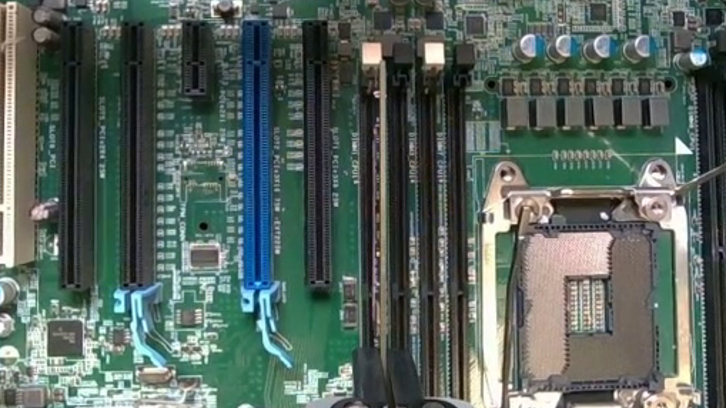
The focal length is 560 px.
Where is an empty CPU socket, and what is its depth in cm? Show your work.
Position in the image: (586, 300)
Opposite edges: (586, 226), (588, 389)
Size in pixels = √((588 - 586)² + (389 - 226)²) = 163 px
Actual size ≈ 5.8 cm
Distance from the camera = focal length · actual size / size in pixels = 560 · 5.8 / 163 = 19.9 cm
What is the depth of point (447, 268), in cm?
19.9
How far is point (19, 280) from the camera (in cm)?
19.2
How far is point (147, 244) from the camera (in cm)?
19.3
